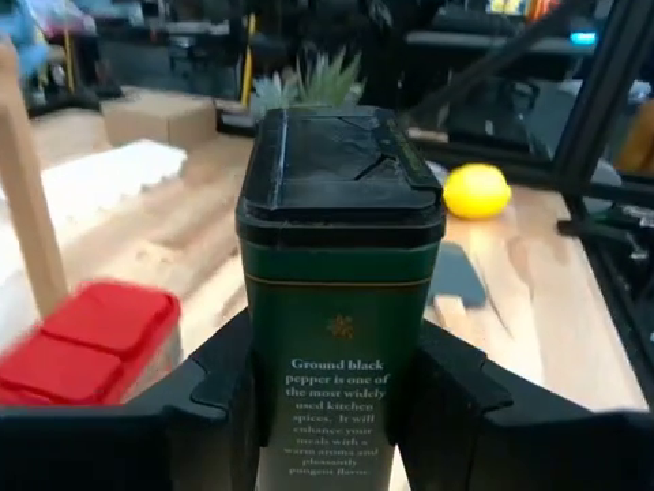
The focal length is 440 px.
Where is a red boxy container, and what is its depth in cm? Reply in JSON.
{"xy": [101, 349], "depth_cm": 15.3}
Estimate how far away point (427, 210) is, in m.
0.064
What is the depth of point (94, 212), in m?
0.417
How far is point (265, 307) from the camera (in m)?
0.072
